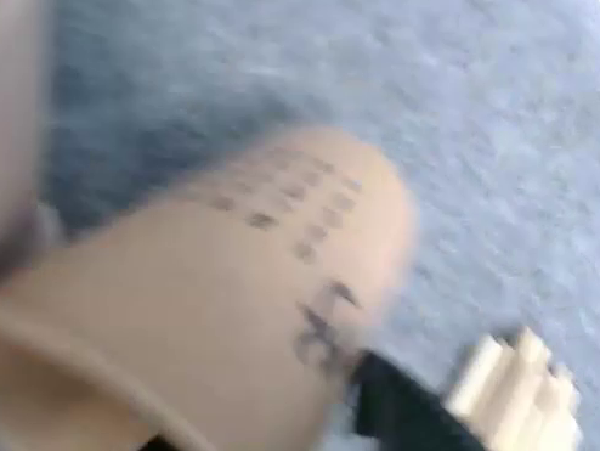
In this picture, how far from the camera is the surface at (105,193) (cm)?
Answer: 15.6 cm.
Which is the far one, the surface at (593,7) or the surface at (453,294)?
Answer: The surface at (593,7).
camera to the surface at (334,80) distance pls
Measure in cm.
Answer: 19.0 cm.
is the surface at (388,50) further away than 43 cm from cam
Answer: No.
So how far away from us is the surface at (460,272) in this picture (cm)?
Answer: 18.7 cm.
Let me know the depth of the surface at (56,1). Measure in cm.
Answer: 16.6 cm.
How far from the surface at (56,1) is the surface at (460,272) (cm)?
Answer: 15.1 cm.
